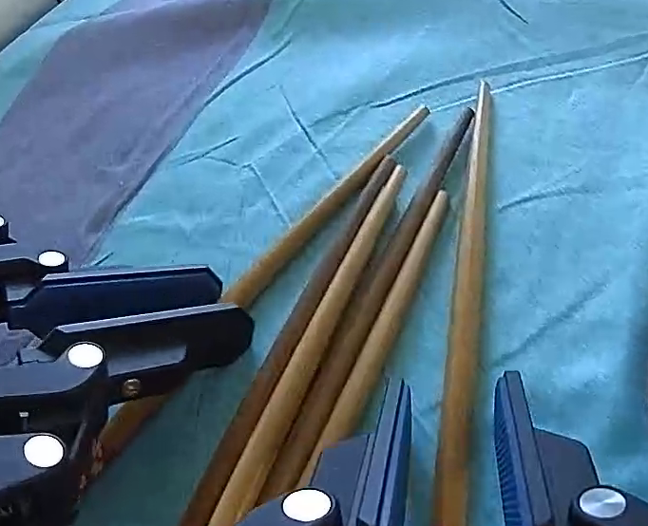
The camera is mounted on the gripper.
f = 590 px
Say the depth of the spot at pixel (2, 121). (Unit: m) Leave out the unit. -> 0.306
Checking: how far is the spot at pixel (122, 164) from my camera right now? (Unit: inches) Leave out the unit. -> 9.0
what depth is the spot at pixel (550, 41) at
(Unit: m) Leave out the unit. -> 0.191
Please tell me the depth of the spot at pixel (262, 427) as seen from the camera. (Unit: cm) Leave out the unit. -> 13.0
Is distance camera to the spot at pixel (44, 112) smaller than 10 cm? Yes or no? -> no
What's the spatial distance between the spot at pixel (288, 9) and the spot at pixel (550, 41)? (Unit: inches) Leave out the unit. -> 4.9
